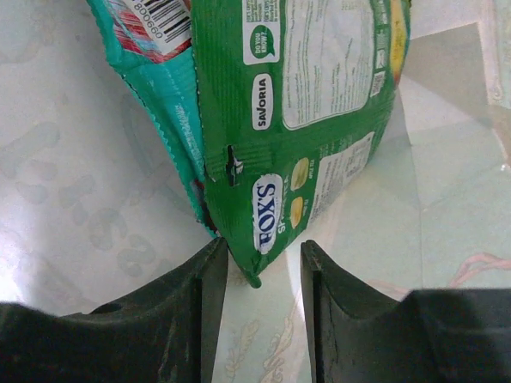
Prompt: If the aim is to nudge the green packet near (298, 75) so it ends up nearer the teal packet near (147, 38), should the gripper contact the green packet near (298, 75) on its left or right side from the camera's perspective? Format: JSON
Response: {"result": "right"}

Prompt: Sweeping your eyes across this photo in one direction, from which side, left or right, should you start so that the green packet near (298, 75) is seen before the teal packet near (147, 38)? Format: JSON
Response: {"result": "right"}

